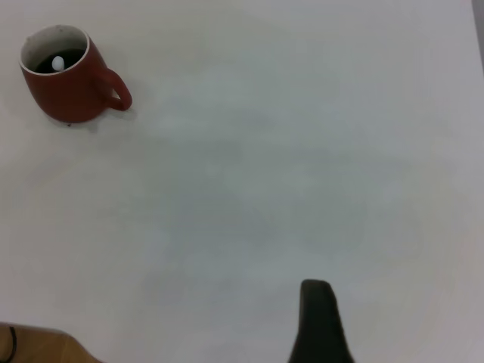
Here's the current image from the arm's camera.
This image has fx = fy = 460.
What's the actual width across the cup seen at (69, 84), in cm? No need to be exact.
I'd say 10 cm.

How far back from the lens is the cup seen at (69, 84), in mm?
About 522 mm.

